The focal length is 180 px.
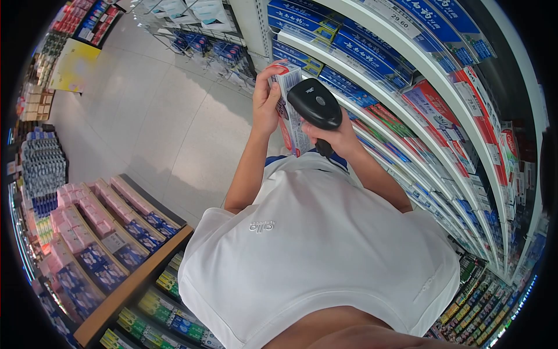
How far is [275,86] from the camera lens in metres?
0.288

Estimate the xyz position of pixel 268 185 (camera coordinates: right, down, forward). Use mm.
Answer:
(-29, 30, 415)

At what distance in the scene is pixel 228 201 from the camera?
1.399 feet

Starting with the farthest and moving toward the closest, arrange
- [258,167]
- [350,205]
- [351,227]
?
1. [258,167]
2. [350,205]
3. [351,227]

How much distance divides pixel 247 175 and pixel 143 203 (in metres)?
1.497

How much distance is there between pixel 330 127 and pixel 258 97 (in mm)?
137

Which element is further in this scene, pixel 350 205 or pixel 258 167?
pixel 258 167

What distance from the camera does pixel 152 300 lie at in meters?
0.653

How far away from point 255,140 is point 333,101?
174 millimetres

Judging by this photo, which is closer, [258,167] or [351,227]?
[351,227]

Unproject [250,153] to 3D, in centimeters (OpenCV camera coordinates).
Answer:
(-6.4, -4.1, 37.5)

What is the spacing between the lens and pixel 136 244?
0.880 metres

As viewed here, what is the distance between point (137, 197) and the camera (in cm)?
131.2

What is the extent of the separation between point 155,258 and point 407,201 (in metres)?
1.316

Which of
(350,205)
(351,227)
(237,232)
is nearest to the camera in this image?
(351,227)

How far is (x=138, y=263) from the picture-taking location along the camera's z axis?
76.3 centimetres

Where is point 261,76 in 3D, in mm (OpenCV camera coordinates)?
(-32, -163, 273)

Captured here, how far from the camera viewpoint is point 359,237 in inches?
7.78

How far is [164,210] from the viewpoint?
4.724 ft

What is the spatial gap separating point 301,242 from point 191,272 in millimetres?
149

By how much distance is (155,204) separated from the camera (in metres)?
1.426

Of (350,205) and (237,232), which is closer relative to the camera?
(237,232)

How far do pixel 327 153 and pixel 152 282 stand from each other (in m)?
1.193
